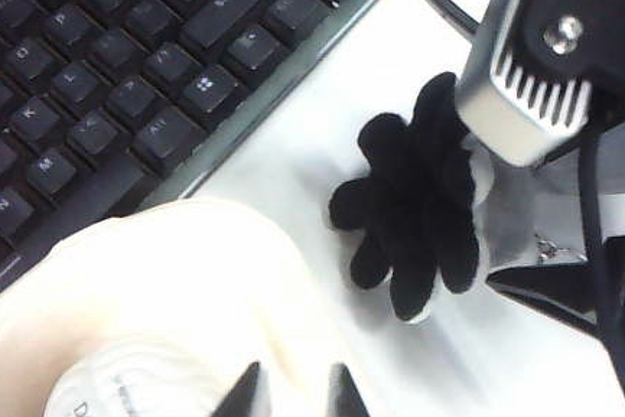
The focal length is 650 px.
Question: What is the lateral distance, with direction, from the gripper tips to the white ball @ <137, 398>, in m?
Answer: left by 0.060

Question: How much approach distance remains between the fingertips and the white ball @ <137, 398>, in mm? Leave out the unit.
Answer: 67

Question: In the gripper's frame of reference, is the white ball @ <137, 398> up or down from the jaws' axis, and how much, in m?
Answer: down by 0.094

